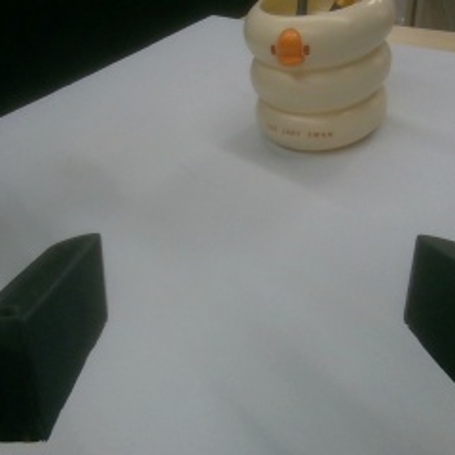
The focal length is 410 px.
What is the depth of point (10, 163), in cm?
39.6
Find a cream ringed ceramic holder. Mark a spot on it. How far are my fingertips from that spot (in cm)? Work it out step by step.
Where the fingertips would meet: pixel (249, 251), depth: about 11.2 cm
Cream ringed ceramic holder: pixel (319, 52), depth: about 26.0 cm
Ahead = object depth - fingertip depth = 26.0 - 11.2 = 14.8 cm
Right of the fingertips: about 5.6 cm
Down from the fingertips: about -11.8 cm
Total distance = sqrt(ahead^2 + right^2 + down^2) = sqrt(14.8^2 + 5.6^2 + (-11.8)^2) = 19.7 cm
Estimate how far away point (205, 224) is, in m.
0.28
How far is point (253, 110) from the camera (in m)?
0.38
